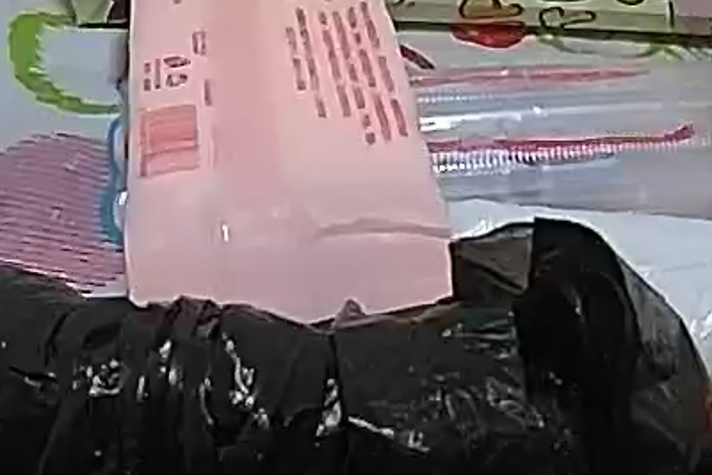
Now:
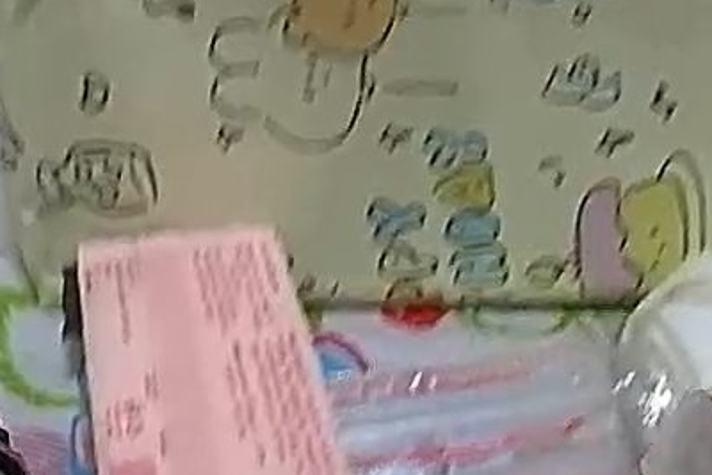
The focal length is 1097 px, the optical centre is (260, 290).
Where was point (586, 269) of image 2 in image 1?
out of view
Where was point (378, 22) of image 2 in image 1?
out of view
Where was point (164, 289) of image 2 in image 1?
out of view
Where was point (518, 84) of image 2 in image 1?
out of view
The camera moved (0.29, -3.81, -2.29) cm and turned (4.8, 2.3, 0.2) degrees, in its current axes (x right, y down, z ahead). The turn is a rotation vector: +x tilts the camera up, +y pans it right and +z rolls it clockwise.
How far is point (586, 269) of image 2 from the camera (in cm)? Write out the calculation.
Same point in image 1: out of view, so can't triangulate
Estimated depth ≈ 23.0 cm
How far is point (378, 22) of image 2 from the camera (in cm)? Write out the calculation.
Same point in image 1: out of view, so can't triangulate
Estimated depth ≈ 18.7 cm
